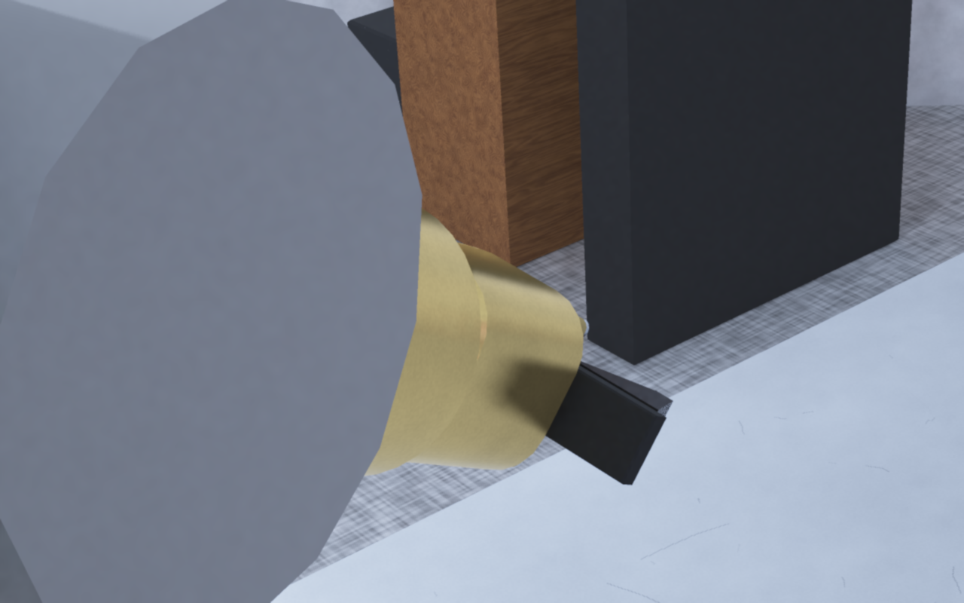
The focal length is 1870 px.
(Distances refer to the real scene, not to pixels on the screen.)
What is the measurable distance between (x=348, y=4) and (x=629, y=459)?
2437 mm

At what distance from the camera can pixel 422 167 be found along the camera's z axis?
99.05 inches

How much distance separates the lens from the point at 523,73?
2.321 m

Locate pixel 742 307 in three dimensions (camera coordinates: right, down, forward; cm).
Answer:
(31.7, 0.7, 228.5)

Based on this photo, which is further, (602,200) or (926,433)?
(602,200)

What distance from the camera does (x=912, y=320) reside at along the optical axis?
2.532ft

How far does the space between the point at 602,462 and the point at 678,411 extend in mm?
292

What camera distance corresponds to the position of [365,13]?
2812mm

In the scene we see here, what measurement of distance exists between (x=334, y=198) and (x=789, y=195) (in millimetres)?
2013

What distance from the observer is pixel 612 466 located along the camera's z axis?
0.431 m

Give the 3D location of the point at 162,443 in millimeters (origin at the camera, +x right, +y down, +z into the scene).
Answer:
(-46, 20, 270)

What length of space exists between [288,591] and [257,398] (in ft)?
1.176

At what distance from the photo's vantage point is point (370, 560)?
2.128ft

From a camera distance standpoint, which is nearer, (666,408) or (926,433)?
(666,408)

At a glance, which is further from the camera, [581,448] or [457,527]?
[457,527]

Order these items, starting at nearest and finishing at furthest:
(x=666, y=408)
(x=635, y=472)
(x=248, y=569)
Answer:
(x=248, y=569) → (x=635, y=472) → (x=666, y=408)

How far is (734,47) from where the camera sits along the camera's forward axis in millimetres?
2112

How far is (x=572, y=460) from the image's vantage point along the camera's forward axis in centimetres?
69.6

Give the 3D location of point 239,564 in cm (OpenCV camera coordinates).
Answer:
(-3.8, 4.1, 29.4)

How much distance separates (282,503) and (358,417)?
0.073 feet

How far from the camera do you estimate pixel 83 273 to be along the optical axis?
24.8 cm

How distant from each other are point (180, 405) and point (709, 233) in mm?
1953

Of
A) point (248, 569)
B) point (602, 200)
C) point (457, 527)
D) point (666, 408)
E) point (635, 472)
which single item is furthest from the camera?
point (602, 200)
